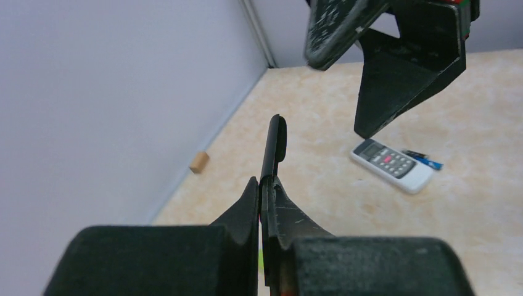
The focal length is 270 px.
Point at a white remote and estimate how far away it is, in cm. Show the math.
Pixel: (389, 163)
Opposite edges: (356, 147), (426, 183)
Size in pixels = sqrt((426 - 356)^2 + (183 - 147)^2) = 79 px
True size: about 12.9 cm
Depth = focal length * true size / size in pixels = 270 * 12.9 / 79 = 44.1 cm
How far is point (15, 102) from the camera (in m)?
0.41
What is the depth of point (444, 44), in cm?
16.8
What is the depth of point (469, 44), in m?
0.60
